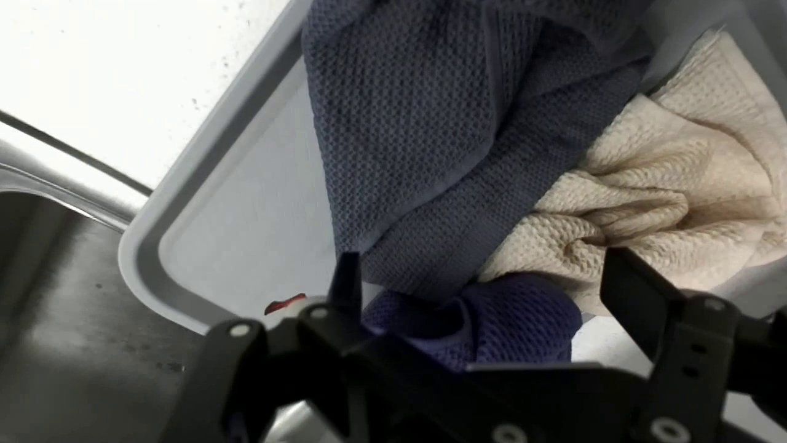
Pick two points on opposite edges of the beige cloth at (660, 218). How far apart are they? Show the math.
Physical span ≈ 11.2 cm
Edge pixels: (593, 145), (719, 283)
Apparent span = √((719 − 593)² + (283 − 145)²) = 187 px
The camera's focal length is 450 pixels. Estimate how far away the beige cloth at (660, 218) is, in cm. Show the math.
Depth = focal length × physical span / apparent span = 450 × 11.2 / 187 = 27.0 cm
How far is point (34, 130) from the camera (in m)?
0.271
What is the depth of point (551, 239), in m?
0.257
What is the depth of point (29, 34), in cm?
24.1
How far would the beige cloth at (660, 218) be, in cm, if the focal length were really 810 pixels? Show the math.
Depth = focal length × physical span / apparent span = 810 × 11.2 / 187 = 48.5 cm
